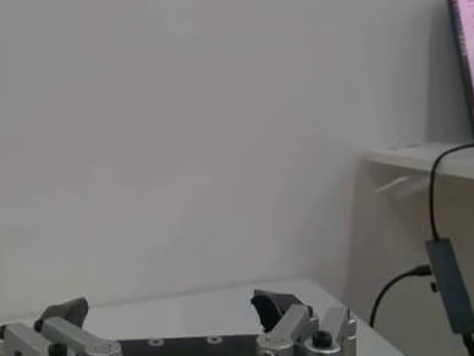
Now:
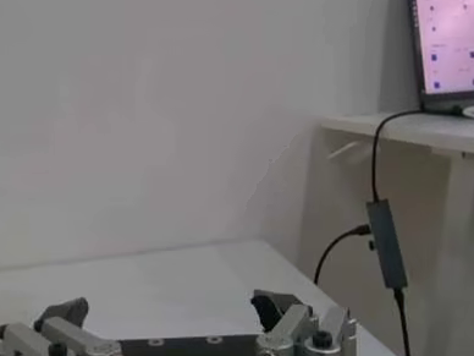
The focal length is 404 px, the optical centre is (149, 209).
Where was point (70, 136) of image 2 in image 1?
[110, 180]
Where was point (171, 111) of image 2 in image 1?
[211, 152]
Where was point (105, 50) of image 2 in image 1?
[144, 95]
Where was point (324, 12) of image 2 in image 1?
[364, 46]
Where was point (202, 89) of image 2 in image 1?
[242, 129]
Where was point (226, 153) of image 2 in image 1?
[268, 191]
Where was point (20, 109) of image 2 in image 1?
[61, 155]
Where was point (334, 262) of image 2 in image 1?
[387, 301]
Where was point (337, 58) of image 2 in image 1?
[380, 90]
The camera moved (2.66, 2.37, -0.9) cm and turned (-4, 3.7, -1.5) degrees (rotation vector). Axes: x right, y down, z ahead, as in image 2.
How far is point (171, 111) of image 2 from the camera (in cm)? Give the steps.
In image 1: (211, 152)
Lens distortion: small
Corrected for the turn = (211, 152) rotated by (4, -3.7, 1.5) degrees = (187, 125)
Shift in x = 187 − 171 = 16 px
Pixels from centre = 187 − 149 = 38 px
Depth = (focal length × move right − pixels from centre × move ahead) / shift = (404 × 2.66 − 38 × (-0.9)) / 16 = (1074.64 − (-34.2)) / 16 = 1108.84 / 16 = 69.3 cm
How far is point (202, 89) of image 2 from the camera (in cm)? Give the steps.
In image 1: (242, 129)
Lens distortion: small
Corrected for the turn = (242, 129) rotated by (4, -3.7, 1.5) degrees = (219, 103)
Shift in x = 219 − 202 = 17 px
Pixels from centre = 219 − 149 = 70 px
Depth = (focal length × move right − pixels from centre × move ahead) / shift = (404 × 2.66 − 70 × (-0.9)) / 17 = (1074.64 − (-63)) / 17 = 1137.64 / 17 = 66.9 cm
